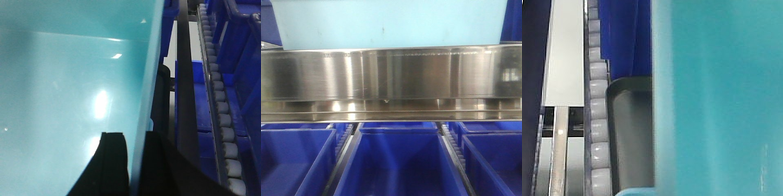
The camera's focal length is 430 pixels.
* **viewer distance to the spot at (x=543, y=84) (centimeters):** 48
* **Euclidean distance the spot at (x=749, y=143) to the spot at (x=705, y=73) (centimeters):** 4
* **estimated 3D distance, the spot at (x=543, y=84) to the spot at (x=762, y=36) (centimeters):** 31
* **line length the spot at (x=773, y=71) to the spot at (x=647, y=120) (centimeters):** 28
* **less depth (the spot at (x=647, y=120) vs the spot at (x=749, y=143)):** spot at (x=749, y=143)
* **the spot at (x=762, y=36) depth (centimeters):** 23
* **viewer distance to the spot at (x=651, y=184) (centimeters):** 44
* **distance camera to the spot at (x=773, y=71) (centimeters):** 22
